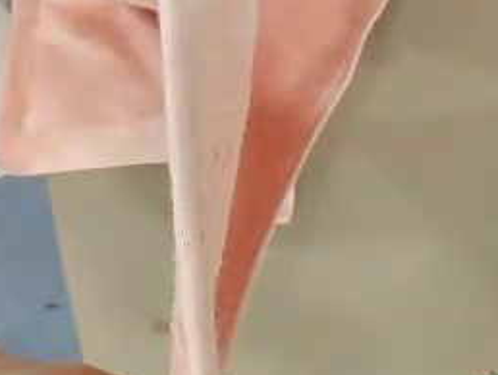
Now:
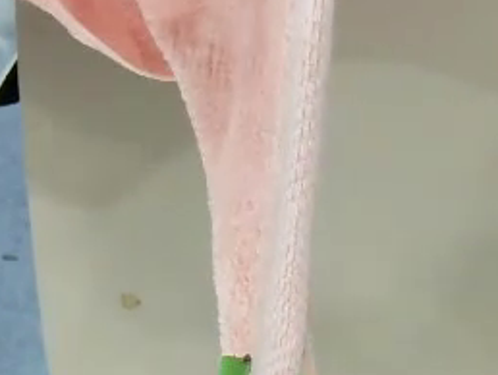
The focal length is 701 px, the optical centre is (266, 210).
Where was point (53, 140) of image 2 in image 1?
[72, 187]
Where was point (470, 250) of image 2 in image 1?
[456, 243]
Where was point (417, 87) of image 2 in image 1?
[389, 102]
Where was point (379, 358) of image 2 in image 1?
[388, 353]
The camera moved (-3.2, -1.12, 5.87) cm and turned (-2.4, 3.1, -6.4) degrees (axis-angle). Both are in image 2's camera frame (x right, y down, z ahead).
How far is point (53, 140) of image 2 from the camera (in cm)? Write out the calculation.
Same point in image 1: (72, 187)
Lens distortion: too large to triangulate
Estimated depth ≈ 61.2 cm
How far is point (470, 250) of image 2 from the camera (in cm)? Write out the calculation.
Same point in image 1: (456, 243)
Lens distortion: too large to triangulate
Estimated depth ≈ 54.1 cm
